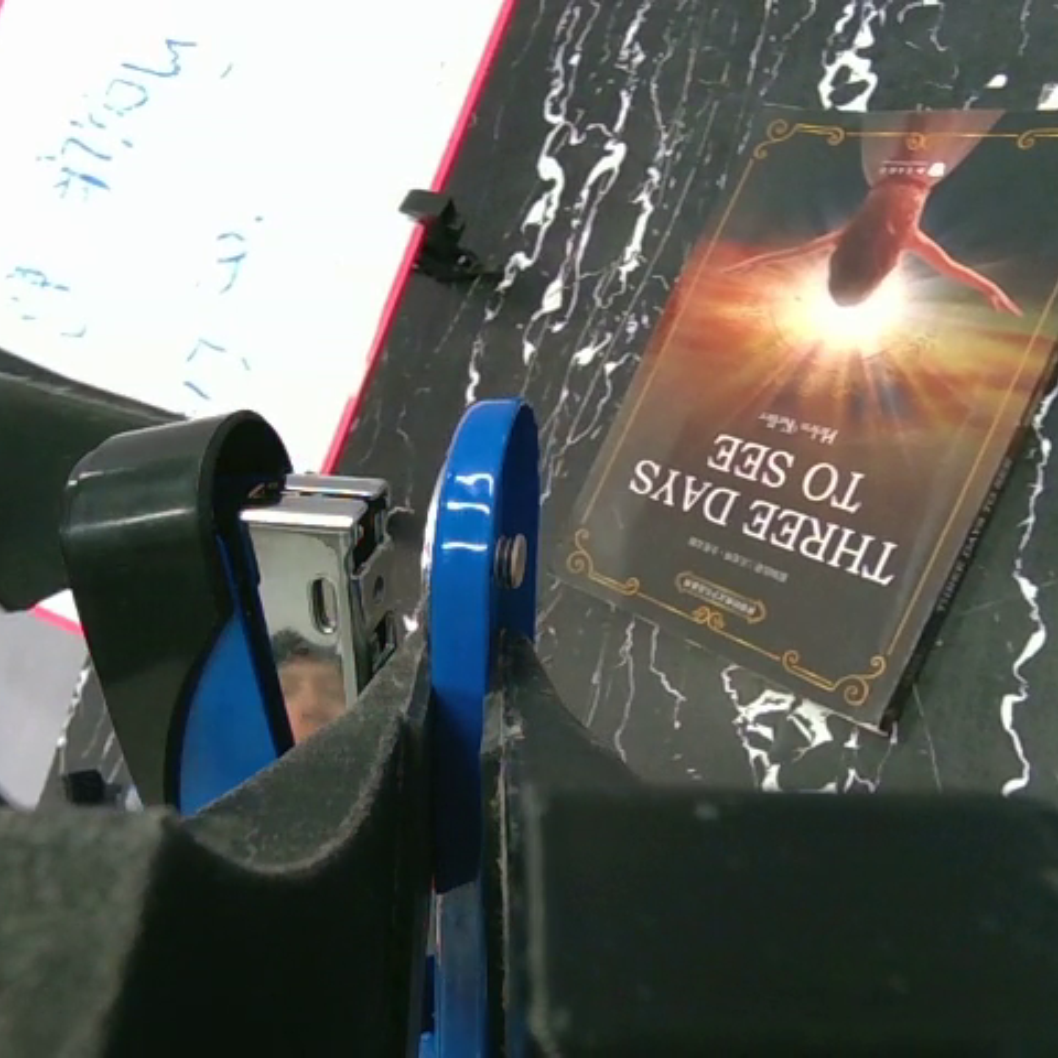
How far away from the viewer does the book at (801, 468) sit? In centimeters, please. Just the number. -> 33.4
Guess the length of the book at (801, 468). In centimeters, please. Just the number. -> 20.7
